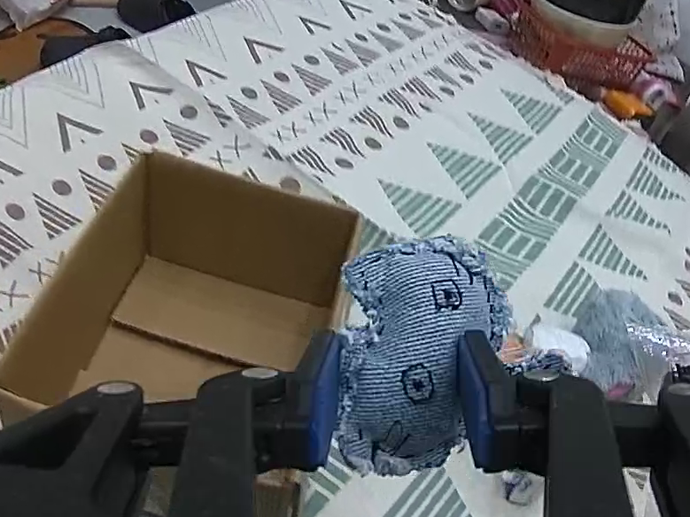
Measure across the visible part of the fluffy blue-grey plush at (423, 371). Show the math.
True span: about 5.5 cm
Edge pixels: (421, 468), (428, 239)
Span in the image = sqrt((428 - 421)^2 + (468 - 239)^2) = 229 px
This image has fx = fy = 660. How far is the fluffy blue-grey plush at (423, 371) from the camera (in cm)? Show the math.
Depth = focal length * true span / span in the image = 660 * 5.5 / 229 = 15.9 cm
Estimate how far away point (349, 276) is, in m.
0.157
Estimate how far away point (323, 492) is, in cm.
35.7
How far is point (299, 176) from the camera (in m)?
0.535
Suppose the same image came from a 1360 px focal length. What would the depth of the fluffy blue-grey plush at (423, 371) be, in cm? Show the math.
Depth = focal length * true span / span in the image = 1360 * 5.5 / 229 = 32.7 cm
